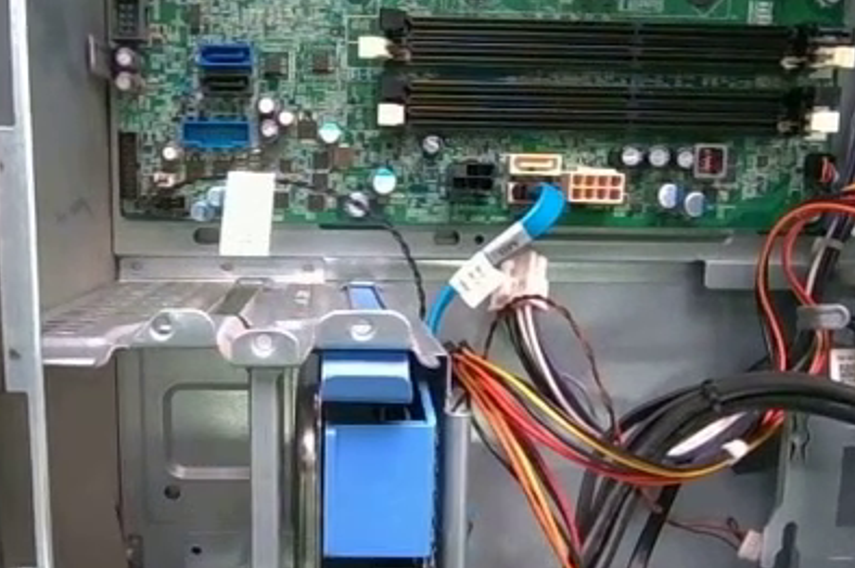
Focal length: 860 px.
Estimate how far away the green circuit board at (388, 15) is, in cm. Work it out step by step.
Actual span ~ 24.6 cm
Edges: (113, 15), (843, 15)
Span in the image = 843 - 113 = 730 px
Depth = focal length * actual span / span in the image = 860 * 24.6 / 730 = 29.0 cm
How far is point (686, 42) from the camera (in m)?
0.287
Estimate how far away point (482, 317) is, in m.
0.315
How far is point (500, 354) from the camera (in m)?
0.316
